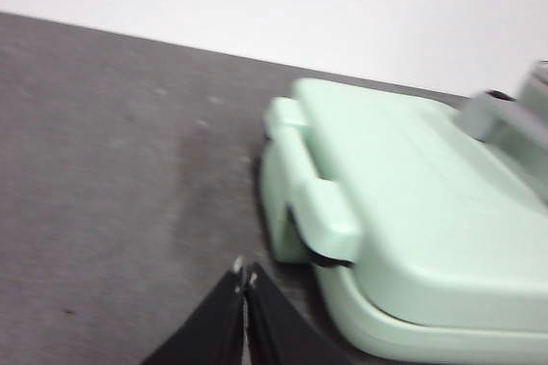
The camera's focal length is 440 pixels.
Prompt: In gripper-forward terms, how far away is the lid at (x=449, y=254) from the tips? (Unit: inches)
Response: about 3.3 in

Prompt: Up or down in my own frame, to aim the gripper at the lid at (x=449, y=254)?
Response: down

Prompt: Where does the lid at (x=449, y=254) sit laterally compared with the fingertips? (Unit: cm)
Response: 9.9 cm right

